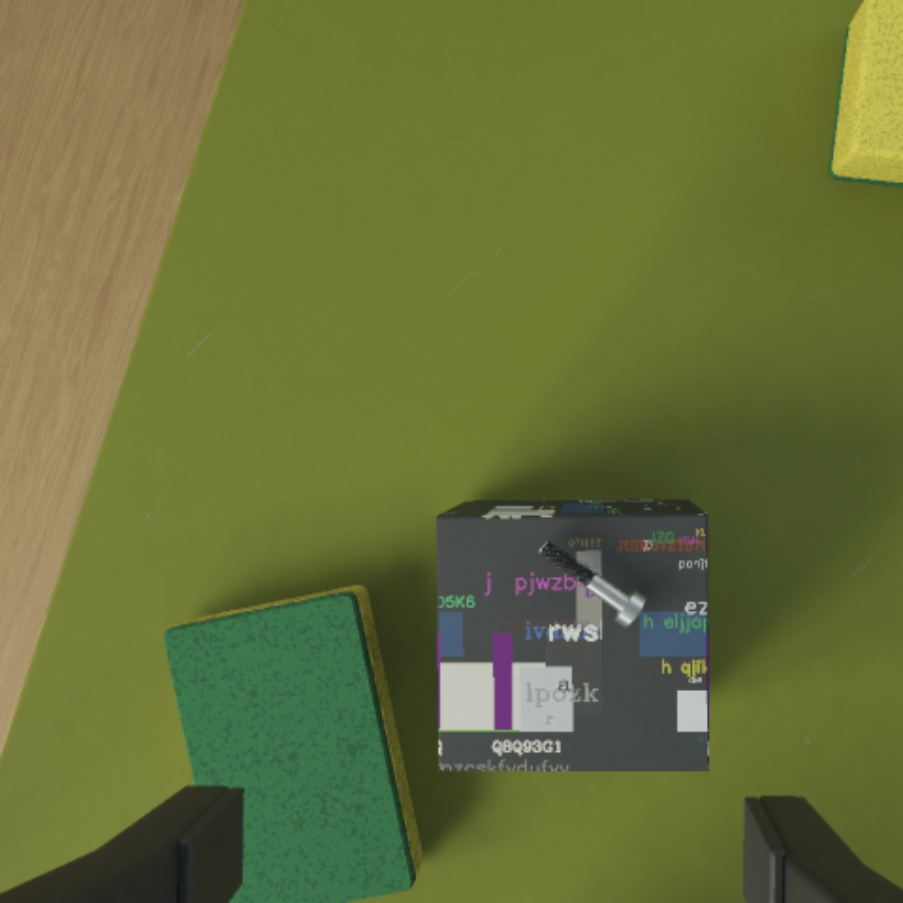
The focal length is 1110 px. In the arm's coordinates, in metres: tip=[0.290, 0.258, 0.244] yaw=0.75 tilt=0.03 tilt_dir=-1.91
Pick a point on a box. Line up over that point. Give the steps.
Box: at (565, 644)
Going straight down, the gripper lands at: (554, 609)
Gap right in the image ≈ 0.004 m
Gap up in the image ≈ -0.010 m
Image right, in the arm's axes = (cos(yaw), sin(yaw)) = (cos(0.75), sin(0.75)) = (0.732, 0.682)
Image up, in the arm's axes = (-sin(yaw), cos(yaw)) = (-0.682, 0.732)
Move = gap right × image right + gap up × image up = 0.004 × (0.732, 0.682) + (-0.010) × (-0.682, 0.732) = (0.010, -0.005) m
Goal = tip + move = (0.290, 0.258) + (0.010, -0.005) = (0.300, 0.253) m
Distance to move = √(0.010² + (-0.005)²) = 0.011 m
Lined up to begin with (within 0.02 m)? 0.011 < 0.02, so yes
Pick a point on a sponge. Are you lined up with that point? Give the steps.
Sponge: at (300, 745)
Going straight down, the gripper lands at: (554, 609)
Gap right in the image ≈ -0.093 m
Gap up in the image ≈ -0.060 m
Image right, in the arm's axes = (cos(yaw), sin(yaw)) = (cos(0.75), sin(0.75)) = (0.732, 0.682)
Image up, in the arm's axes = (-sin(yaw), cos(yaw)) = (-0.682, 0.732)
Move = gap right × image right + gap up × image up = -0.093 × (0.732, 0.682) + (-0.060) × (-0.682, 0.732) = (-0.027, -0.107) m
Goal = tip + move = (0.290, 0.258) + (-0.027, -0.107) = (0.263, 0.151) m
Distance to move = √((-0.027)² + (-0.107)²) = 0.110 m
Lined up (within 0.02 m)? 0.110 ≥ 0.02, so no
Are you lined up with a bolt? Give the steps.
Bolt: at (599, 586)
Going straight down, the gripper lands at: (554, 609)
Gap right in the image ≈ 0.014 m
Gap up in the image ≈ 0.009 m
Image right, in the arm's axes = (cos(yaw), sin(yaw)) = (cos(0.75), sin(0.75)) = (0.732, 0.682)
Image up, in the arm's axes = (-sin(yaw), cos(yaw)) = (-0.682, 0.732)
Move = gap right × image right + gap up × image up = 0.014 × (0.732, 0.682) + 0.009 × (-0.682, 0.732) = (0.004, 0.016) m
Goal = tip + move = (0.290, 0.258) + (0.004, 0.016) = (0.294, 0.274) m
Distance to move = √(0.004² + 0.016²) = 0.016 m
Lined up (within 0.02 m)? 0.016 < 0.02, so yes
